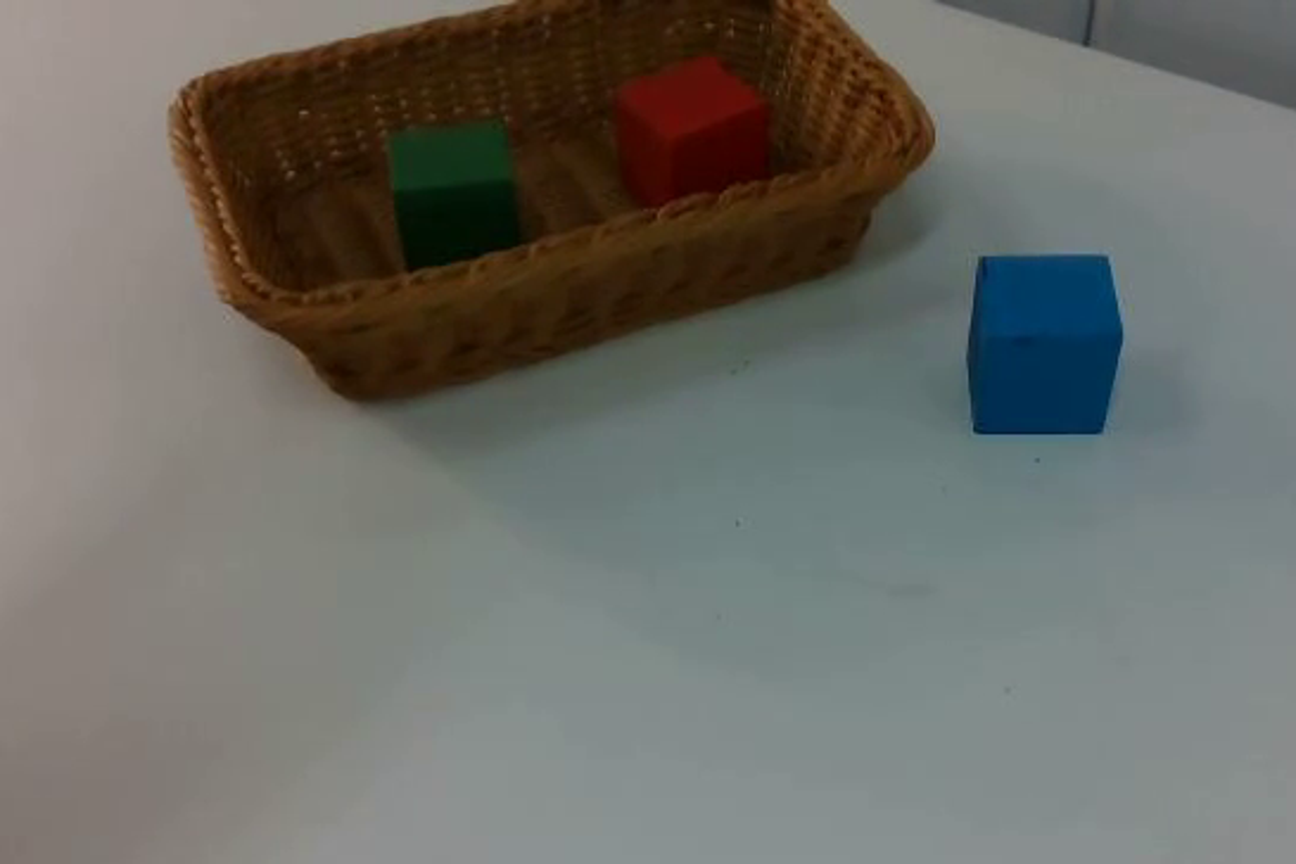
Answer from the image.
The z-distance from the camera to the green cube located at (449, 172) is 58.1 centimeters.
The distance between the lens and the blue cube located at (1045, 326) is 52.8 centimeters.
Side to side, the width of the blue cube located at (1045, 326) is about 5.4 centimeters.
